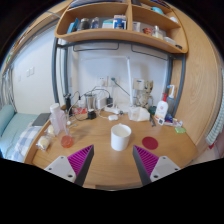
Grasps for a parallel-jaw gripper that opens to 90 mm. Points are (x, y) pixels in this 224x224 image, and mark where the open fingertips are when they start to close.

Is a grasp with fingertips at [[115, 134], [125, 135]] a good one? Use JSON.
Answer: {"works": false, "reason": "too_narrow"}

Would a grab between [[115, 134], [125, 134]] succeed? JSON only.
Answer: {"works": false, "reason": "too_narrow"}

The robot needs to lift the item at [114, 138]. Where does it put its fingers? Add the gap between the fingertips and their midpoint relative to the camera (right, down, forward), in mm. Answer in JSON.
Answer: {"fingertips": [[109, 134], [131, 137]], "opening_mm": 90, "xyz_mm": [33, 97, 342]}

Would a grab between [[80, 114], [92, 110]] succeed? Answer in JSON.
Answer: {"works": false, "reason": "misses"}

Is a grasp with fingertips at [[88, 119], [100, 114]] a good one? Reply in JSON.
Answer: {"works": false, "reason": "misses"}

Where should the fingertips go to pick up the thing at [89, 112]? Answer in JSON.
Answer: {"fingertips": [[85, 116], [97, 112]]}

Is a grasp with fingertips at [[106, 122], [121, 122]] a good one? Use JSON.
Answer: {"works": false, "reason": "misses"}

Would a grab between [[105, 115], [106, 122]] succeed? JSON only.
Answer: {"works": false, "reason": "misses"}

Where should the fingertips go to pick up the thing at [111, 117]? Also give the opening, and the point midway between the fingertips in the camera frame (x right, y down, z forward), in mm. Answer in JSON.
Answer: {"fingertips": [[106, 118], [119, 117]], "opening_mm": 86, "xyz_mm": [5, 40, 552]}

